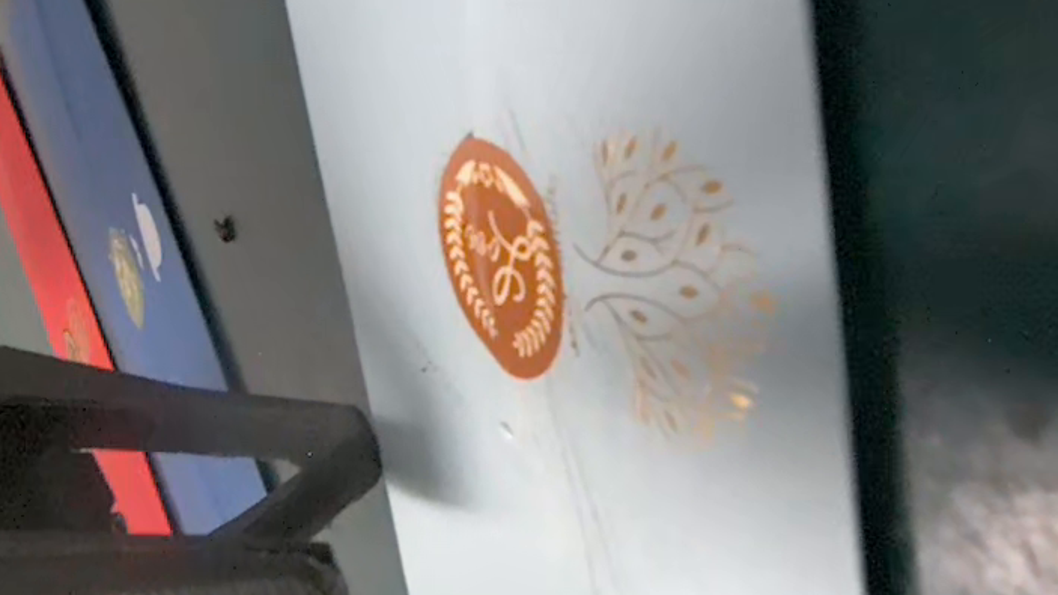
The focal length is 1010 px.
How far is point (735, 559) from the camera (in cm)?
11.3
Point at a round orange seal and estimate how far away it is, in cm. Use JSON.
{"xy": [492, 216], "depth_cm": 13.5}
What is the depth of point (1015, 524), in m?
0.084
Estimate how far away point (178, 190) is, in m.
0.245
